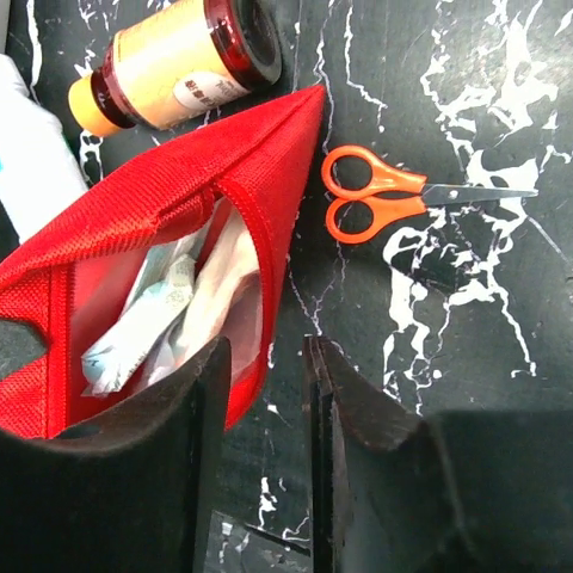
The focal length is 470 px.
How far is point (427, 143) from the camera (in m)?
0.20
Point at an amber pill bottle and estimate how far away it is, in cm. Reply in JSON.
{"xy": [198, 54], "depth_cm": 18.4}
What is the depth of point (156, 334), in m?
0.17
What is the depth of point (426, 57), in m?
0.19
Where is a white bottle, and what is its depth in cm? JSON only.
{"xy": [20, 146], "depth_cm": 24.2}
